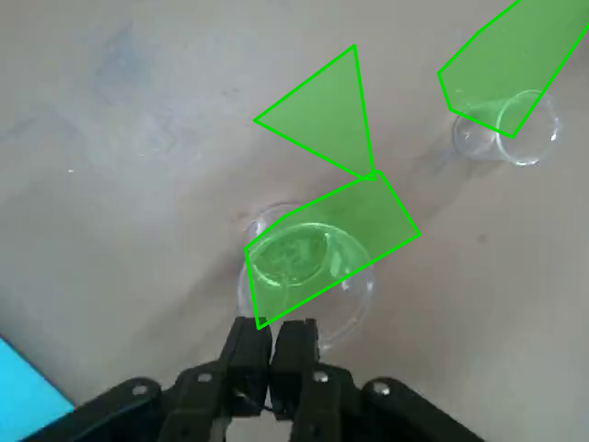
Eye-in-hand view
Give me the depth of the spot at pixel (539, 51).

Around 29.7 cm.

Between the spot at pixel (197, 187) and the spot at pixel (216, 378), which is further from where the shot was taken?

The spot at pixel (197, 187).

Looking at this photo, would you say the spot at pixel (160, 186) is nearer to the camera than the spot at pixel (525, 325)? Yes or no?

Yes.

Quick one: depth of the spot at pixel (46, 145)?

Around 25.5 cm.

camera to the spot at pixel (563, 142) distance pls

Around 31.7 cm.

